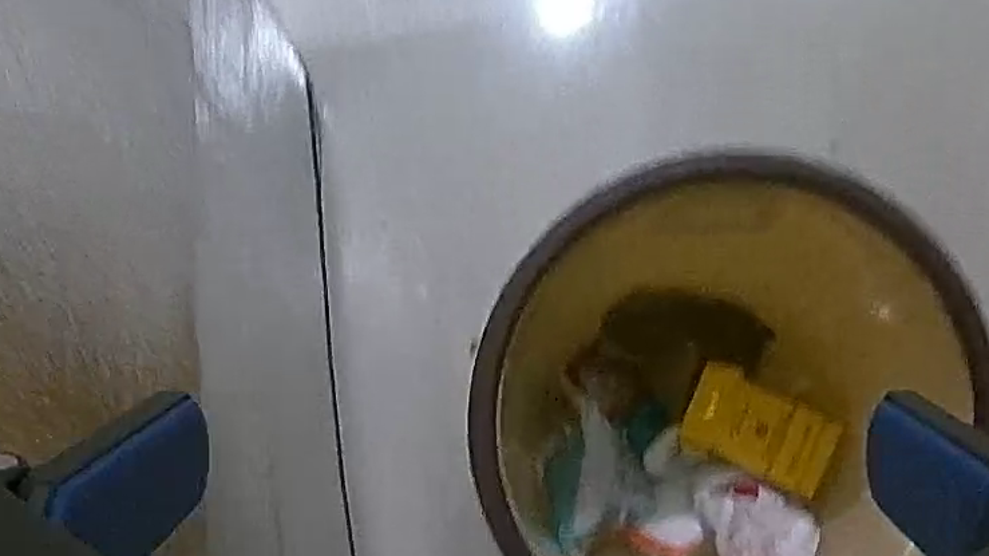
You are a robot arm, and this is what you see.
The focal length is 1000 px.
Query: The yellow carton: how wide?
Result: roughly 50 millimetres
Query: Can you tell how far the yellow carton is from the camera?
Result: Close to 585 millimetres.
